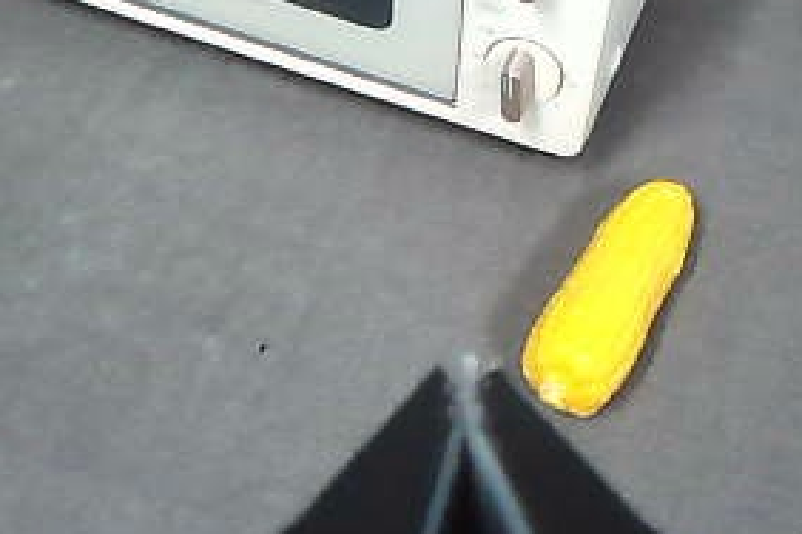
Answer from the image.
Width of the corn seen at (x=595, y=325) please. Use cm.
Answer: 3.9
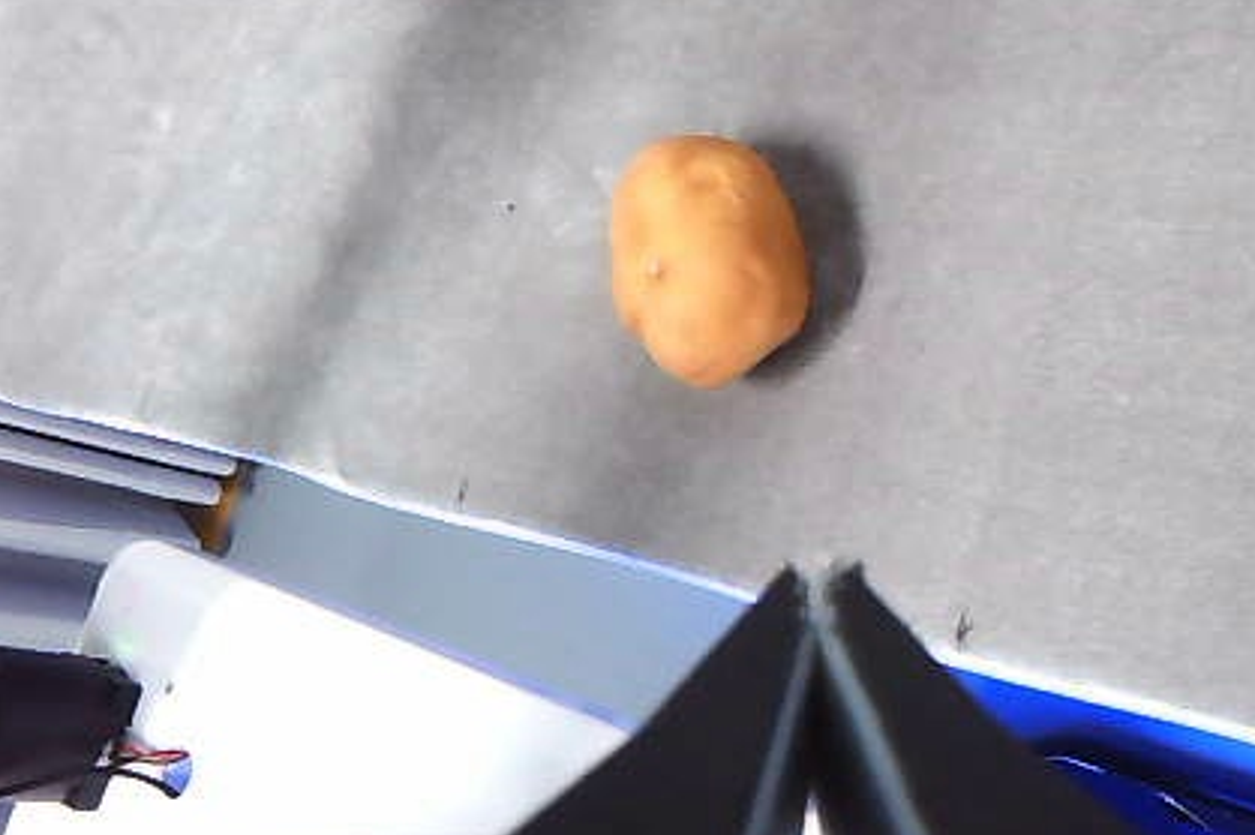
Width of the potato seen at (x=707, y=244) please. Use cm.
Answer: 6.2
